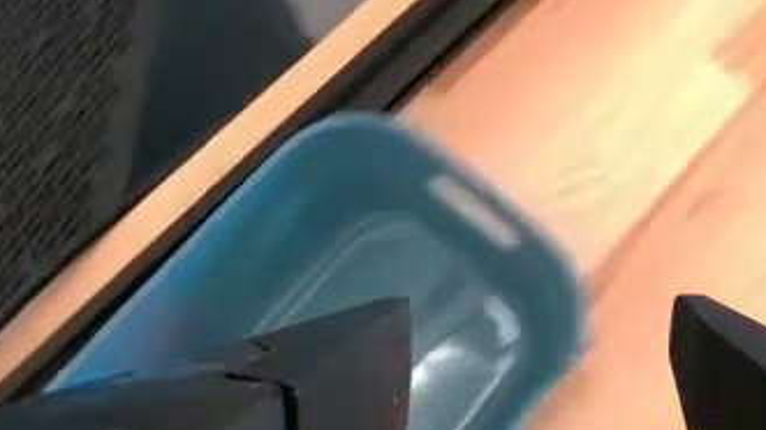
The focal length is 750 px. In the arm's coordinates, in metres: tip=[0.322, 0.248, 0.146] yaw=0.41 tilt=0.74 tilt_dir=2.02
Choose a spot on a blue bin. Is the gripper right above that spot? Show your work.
Blue bin: at (359, 220)
Going straight down, the gripper lands at: (526, 420)
Error right in the picture ≈ -0.055 m
Error up in the picture ≈ 0.071 m
Picture right, in the arm's axes = (cos(yaw), sin(yaw)) = (cos(0.41), sin(0.41)) = (0.917, 0.399)
Picture up, in the arm's axes = (-sin(yaw), cos(yaw)) = (-0.399, 0.917)
Move = error right × picture right + error up × picture up = -0.055 × (0.917, 0.399) + 0.071 × (-0.399, 0.917) = (-0.079, 0.043) m
New position = tip + move = (0.322, 0.248) + (-0.079, 0.043) = (0.243, 0.291) m
Distance to move = √((-0.079)² + 0.043²) = 0.090 m
Lined up (within 0.02 m)? 0.090 ≥ 0.02, so no
